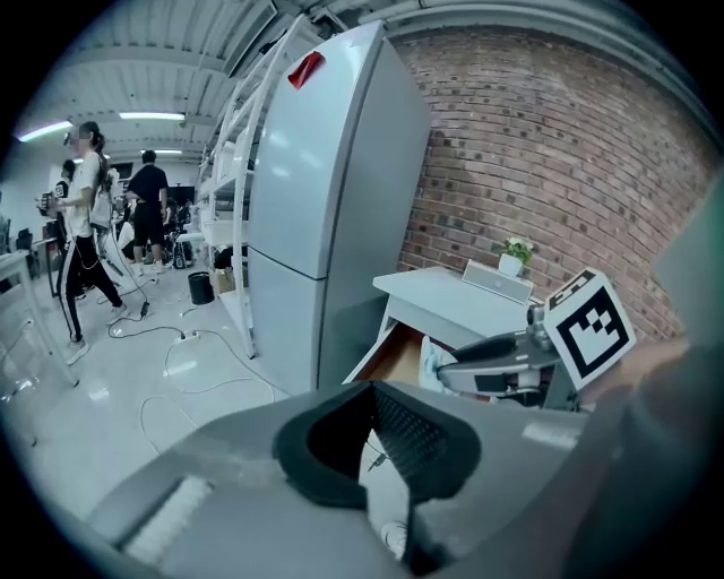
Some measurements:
> What's the front-to-back distance from pixel 308,169 to pixel 501,266, relative to the camera? Give it in centimeters. Round it.
Estimated 15 cm.
> Distance from camera: which is greater, pixel 503,232 or pixel 269,165?
Pixel 503,232 is further.
> Need the closer of pixel 390,139 and pixel 433,381 to the camera.
Pretty sure it's pixel 433,381.
> What is the distance between pixel 390,139 and pixel 433,381, measured point to point? Give it in centimeters. Round it.
Best guess: 65 cm.
> Where along the depth axis is pixel 260,350, counting from the camera? Give it in centimeters. Round it.
Pixel 260,350 sits about 84 cm away.
